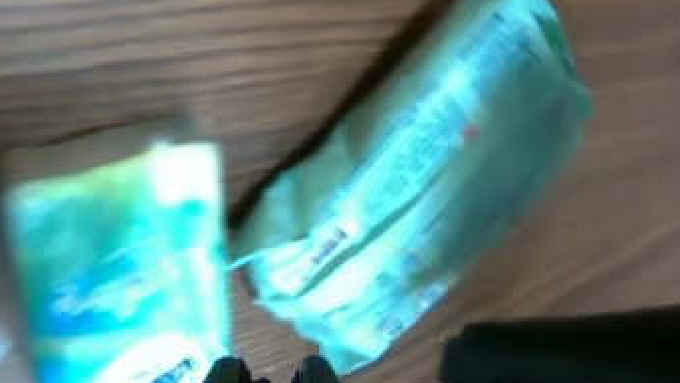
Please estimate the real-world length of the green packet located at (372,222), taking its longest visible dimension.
12.0cm
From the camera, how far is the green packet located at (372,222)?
19.1cm
